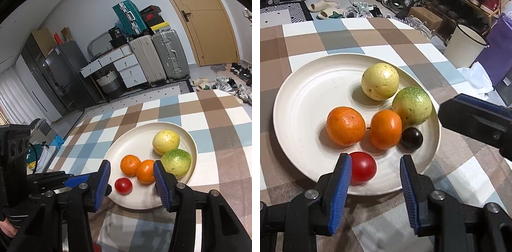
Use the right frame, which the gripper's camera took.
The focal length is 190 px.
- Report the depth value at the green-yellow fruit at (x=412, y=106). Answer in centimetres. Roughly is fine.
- I'd say 21 centimetres.
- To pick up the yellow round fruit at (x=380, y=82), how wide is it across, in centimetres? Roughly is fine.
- I'd put it at 5 centimetres.
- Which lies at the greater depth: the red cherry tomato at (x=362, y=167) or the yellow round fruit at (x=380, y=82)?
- It would be the yellow round fruit.
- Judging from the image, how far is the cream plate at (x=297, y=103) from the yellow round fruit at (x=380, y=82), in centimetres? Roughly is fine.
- Somewhere around 10 centimetres.
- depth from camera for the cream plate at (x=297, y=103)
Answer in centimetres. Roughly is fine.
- It's about 21 centimetres away.
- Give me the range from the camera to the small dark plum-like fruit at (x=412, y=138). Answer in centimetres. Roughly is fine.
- Somewhere near 21 centimetres.
